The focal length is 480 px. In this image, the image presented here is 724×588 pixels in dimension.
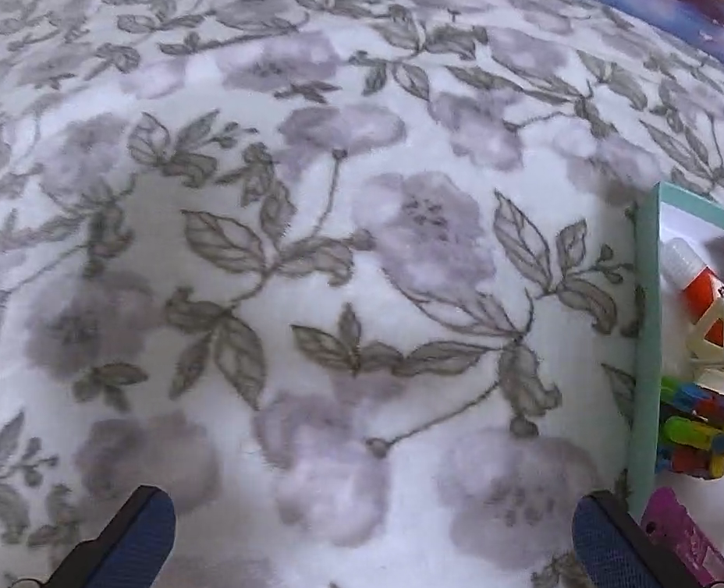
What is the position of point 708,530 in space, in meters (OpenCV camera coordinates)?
(0.159, 0.102, 0.155)

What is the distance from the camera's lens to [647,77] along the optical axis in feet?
0.987

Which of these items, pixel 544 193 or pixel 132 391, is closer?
pixel 132 391

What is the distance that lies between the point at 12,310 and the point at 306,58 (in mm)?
226

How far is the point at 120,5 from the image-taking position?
1.106 feet

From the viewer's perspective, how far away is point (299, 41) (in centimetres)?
27.5

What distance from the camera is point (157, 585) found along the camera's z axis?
146 millimetres

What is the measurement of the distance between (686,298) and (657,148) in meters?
0.115

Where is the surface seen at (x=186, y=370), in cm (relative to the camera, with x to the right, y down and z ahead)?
(-7.3, 3.1, 18.8)

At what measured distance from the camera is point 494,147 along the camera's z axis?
25.0 cm

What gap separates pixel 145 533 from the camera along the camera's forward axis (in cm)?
8.6

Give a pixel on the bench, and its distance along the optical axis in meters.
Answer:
[221, 207], 0.227 meters

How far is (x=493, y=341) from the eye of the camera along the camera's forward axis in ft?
0.648

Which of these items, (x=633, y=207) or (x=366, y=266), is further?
(x=633, y=207)

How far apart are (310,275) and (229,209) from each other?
56 millimetres

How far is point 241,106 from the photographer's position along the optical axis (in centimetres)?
26.1

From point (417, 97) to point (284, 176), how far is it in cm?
9.5

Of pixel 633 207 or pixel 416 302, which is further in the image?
pixel 633 207
